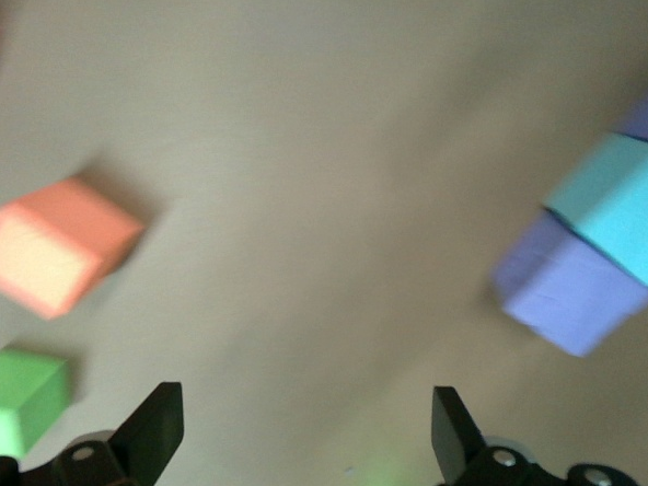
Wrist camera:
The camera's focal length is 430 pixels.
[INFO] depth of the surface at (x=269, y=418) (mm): 396
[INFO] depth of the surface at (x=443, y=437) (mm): 134
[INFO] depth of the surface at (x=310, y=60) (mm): 267
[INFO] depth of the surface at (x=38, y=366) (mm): 376
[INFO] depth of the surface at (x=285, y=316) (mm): 348
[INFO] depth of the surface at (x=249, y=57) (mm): 270
